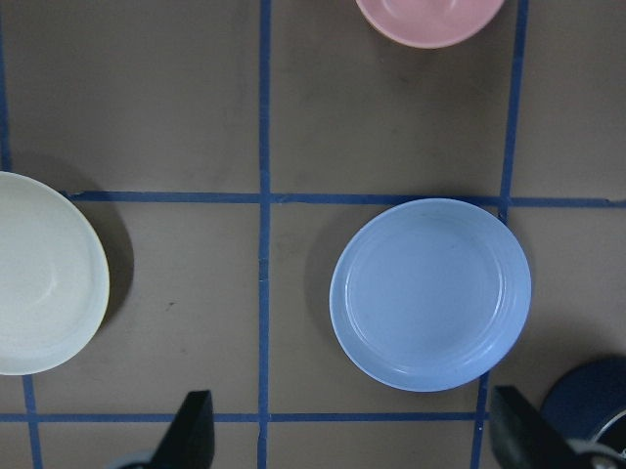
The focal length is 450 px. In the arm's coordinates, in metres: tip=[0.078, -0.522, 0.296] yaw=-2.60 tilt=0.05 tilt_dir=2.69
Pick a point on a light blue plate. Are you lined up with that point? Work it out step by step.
Light blue plate: at (431, 283)
Going straight down, the gripper lands at: (320, 252)
Offset right in the picture ~ 0.114 m
Offset up in the picture ~ -0.035 m
Picture right, in the arm's axes = (cos(yaw), sin(yaw)) = (cos(-2.60), sin(-2.60)) = (-0.857, -0.516)
Picture up, in the arm's axes = (-sin(yaw), cos(yaw)) = (0.516, -0.857)
Move = offset right * picture right + offset up * picture up = 0.114 * (-0.857, -0.516) + (-0.035) * (0.516, -0.857) = (-0.116, -0.029) m
Target = tip + move = (0.078, -0.522) + (-0.116, -0.029) = (-0.038, -0.551) m
Length of the move = sqrt((-0.116)**2 + (-0.029)**2) = 0.120 m
Lined up (within 0.02 m)? 0.120 >= 0.02, so no
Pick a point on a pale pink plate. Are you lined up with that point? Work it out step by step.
Pale pink plate: at (416, 23)
Going straight down, the gripper lands at: (320, 252)
Offset right in the picture ~ 0.089 m
Offset up in the picture ~ 0.212 m
Picture right, in the arm's axes = (cos(yaw), sin(yaw)) = (cos(-2.60), sin(-2.60)) = (-0.857, -0.516)
Picture up, in the arm's axes = (-sin(yaw), cos(yaw)) = (0.516, -0.857)
Move = offset right * picture right + offset up * picture up = 0.089 * (-0.857, -0.516) + 0.212 * (0.516, -0.857) = (0.033, -0.228) m
Target = tip + move = (0.078, -0.522) + (0.033, -0.228) = (0.111, -0.750) m
Length of the move = sqrt(0.033**2 + (-0.228)**2) = 0.230 m
Lined up (within 0.02 m)? 0.230 >= 0.02, so no
